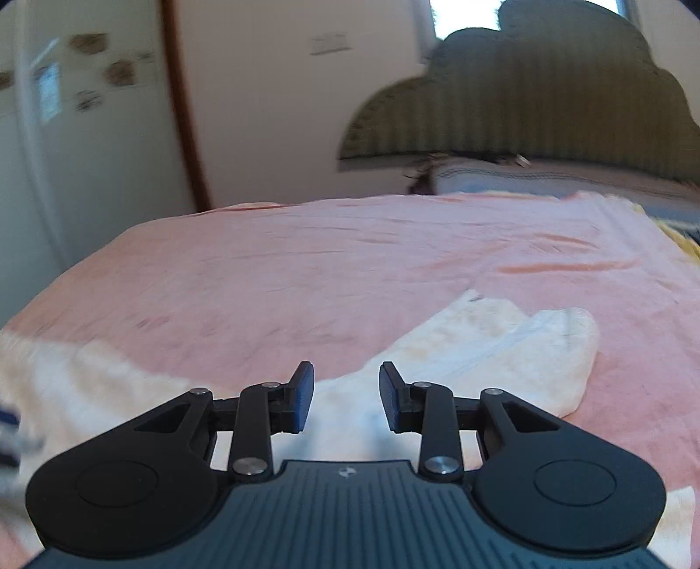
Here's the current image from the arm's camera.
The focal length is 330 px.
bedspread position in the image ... x=307, y=272
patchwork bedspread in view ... No
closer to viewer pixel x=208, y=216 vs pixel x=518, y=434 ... Pixel x=518, y=434
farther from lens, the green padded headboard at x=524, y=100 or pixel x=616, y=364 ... The green padded headboard at x=524, y=100
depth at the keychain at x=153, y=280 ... Not in this picture
